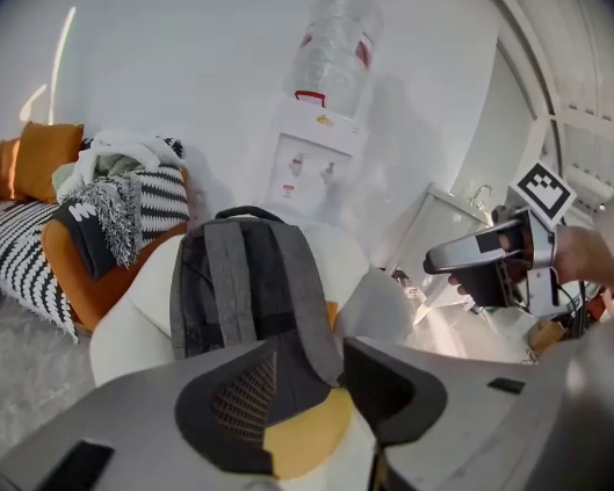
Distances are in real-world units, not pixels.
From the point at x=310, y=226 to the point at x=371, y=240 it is 75.3 cm.
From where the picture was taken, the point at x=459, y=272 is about 15.8 cm away.
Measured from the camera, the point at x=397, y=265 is 121.3 cm away.
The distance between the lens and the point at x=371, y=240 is 113.6 cm.
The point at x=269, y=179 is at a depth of 51.2 cm.
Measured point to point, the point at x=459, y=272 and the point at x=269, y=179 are 50.8 cm apart.
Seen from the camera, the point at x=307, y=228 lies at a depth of 50.7 cm.
